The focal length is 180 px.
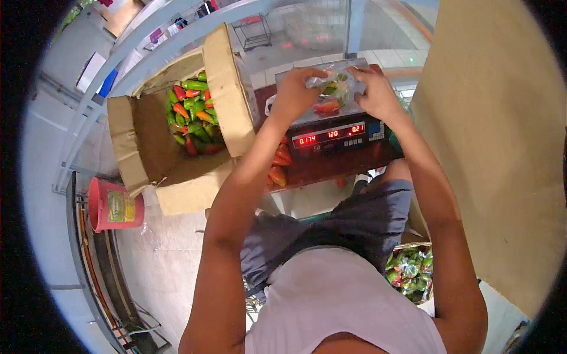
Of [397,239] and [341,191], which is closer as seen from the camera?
[397,239]

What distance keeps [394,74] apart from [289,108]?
1.17 metres

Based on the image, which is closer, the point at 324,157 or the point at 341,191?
the point at 324,157

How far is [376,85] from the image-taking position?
30.5cm

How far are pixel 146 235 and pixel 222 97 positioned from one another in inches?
69.12

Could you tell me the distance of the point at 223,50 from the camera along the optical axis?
28.9cm

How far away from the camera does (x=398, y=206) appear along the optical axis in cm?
44.6

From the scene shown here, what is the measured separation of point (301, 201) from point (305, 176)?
0.42 meters

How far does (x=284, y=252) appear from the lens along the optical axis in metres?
0.47

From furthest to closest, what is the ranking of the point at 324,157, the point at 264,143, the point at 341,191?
1. the point at 341,191
2. the point at 324,157
3. the point at 264,143

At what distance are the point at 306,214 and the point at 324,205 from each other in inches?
4.23

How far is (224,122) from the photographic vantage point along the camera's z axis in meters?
0.35

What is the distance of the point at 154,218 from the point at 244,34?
3.73 meters

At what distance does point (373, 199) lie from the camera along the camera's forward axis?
0.52 m

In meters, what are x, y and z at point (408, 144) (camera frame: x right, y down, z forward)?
(0.194, -0.041, 0.283)

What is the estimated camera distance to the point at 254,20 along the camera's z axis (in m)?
2.68

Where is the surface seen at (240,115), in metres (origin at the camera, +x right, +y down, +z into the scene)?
(-0.119, -0.104, 0.336)

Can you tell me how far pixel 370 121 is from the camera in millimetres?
551

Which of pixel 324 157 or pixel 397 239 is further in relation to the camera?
pixel 324 157

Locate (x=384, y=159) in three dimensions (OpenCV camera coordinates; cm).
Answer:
(31.1, -3.1, 62.8)

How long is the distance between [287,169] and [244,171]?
0.35 meters

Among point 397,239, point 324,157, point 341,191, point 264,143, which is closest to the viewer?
point 264,143

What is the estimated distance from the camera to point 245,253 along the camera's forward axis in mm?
482
